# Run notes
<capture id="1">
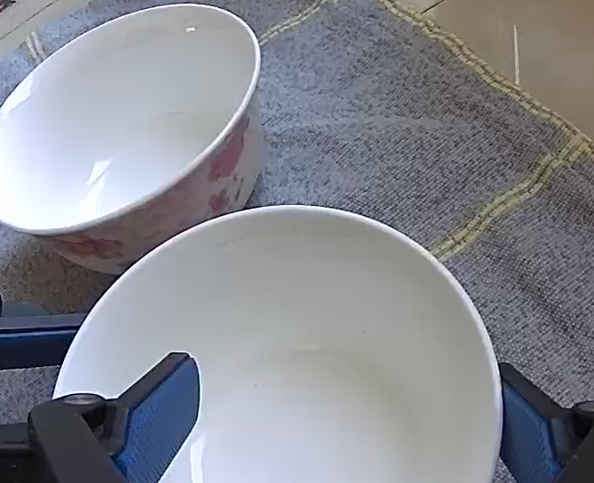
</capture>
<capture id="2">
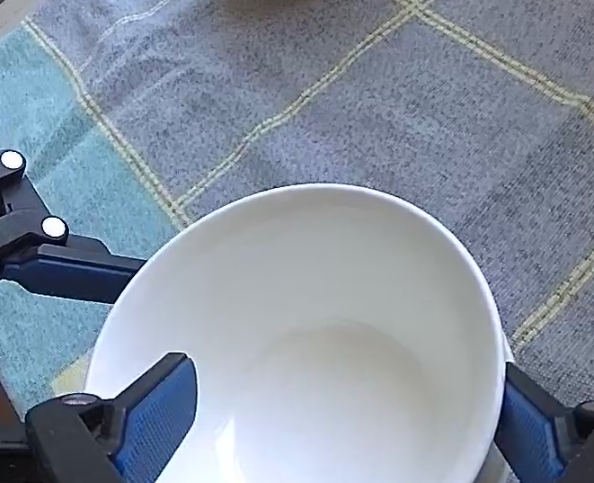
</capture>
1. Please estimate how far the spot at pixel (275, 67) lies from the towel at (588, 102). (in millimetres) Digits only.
153
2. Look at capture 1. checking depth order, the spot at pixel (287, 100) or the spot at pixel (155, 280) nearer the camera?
spot at pixel (155, 280)
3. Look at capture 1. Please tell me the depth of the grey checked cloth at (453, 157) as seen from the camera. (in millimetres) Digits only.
236
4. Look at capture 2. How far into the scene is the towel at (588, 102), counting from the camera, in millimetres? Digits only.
253
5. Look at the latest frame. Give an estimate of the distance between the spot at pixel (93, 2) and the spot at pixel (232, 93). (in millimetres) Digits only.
163
